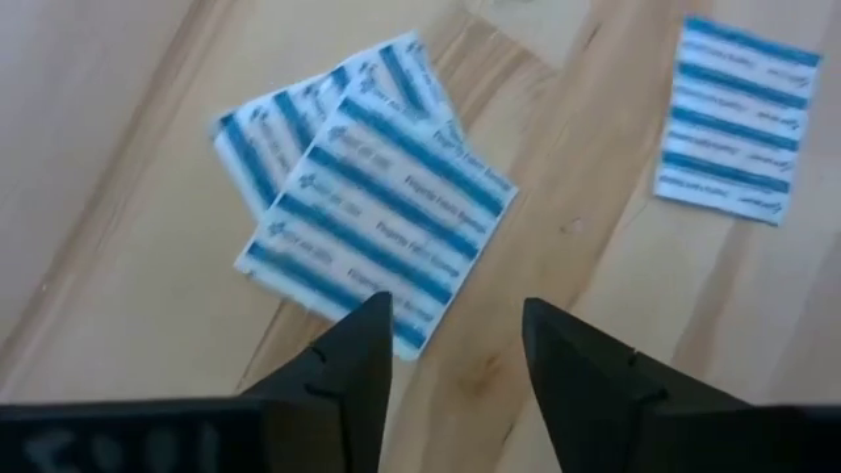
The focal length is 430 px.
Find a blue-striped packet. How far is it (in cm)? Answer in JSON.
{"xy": [381, 218], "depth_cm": 12.6}
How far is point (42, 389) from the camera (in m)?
0.110
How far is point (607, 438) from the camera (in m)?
0.068
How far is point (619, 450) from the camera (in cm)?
6.5
